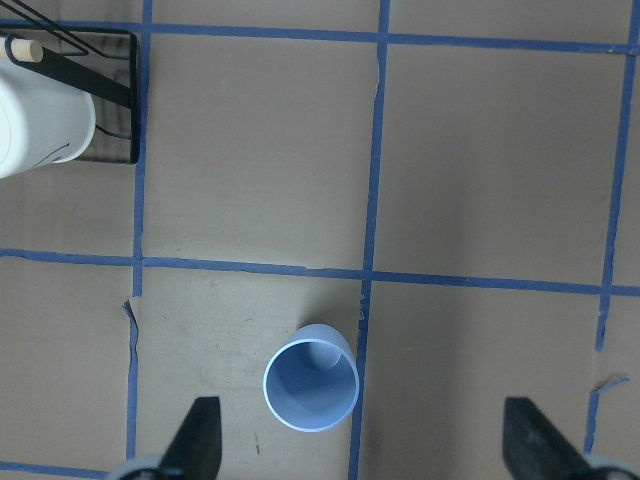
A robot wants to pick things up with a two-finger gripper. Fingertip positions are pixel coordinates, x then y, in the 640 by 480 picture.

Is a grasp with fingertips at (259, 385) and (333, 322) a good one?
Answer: Yes

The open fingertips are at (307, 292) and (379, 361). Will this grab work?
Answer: No

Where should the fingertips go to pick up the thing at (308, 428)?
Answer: [[263, 363], [363, 384]]

